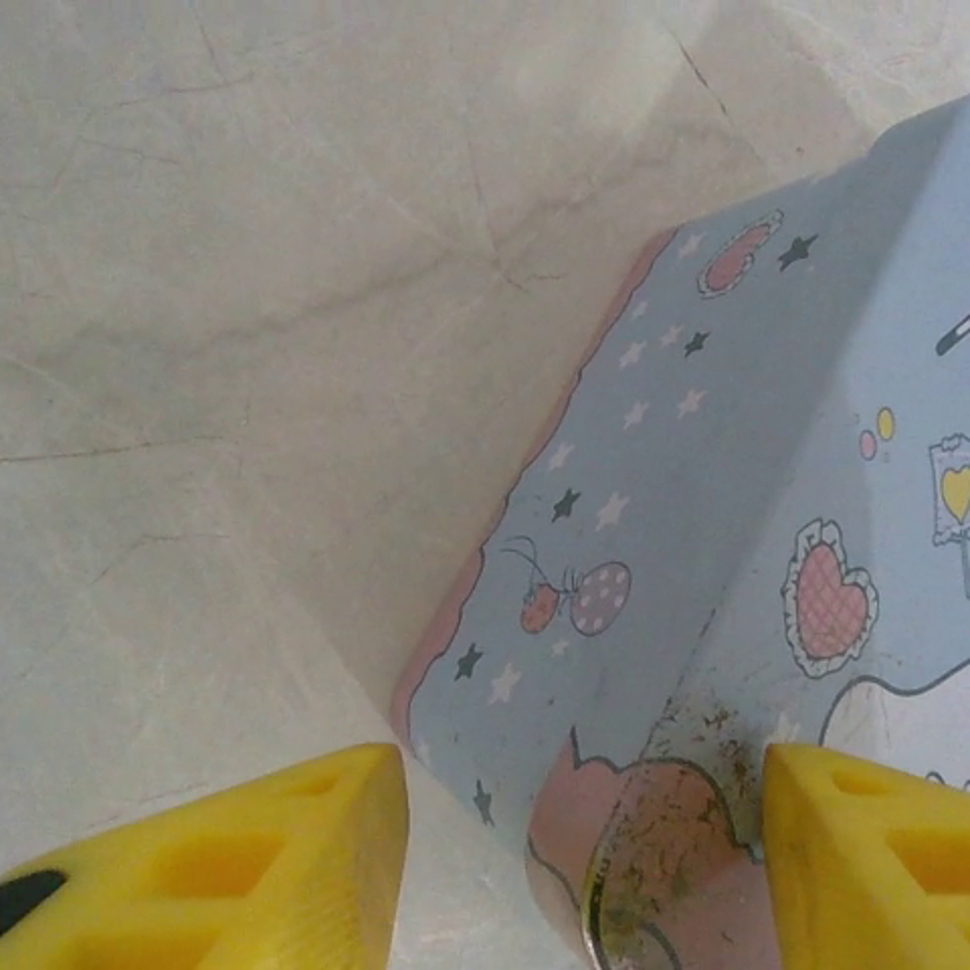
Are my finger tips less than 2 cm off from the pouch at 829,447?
no
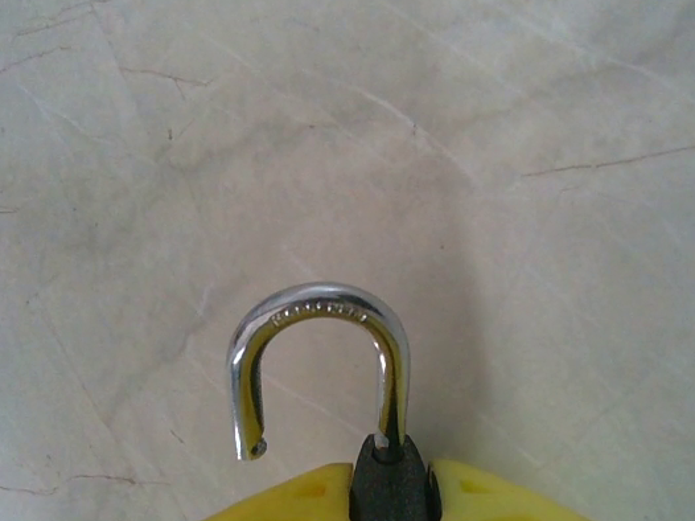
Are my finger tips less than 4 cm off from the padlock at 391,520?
yes
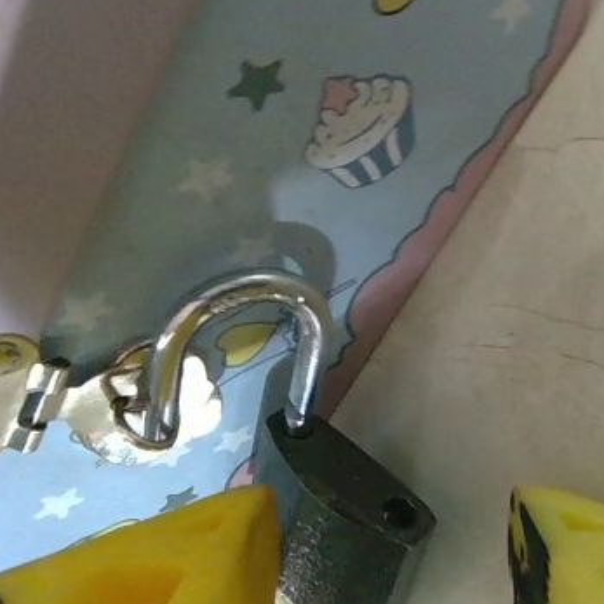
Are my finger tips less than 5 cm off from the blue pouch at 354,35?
no
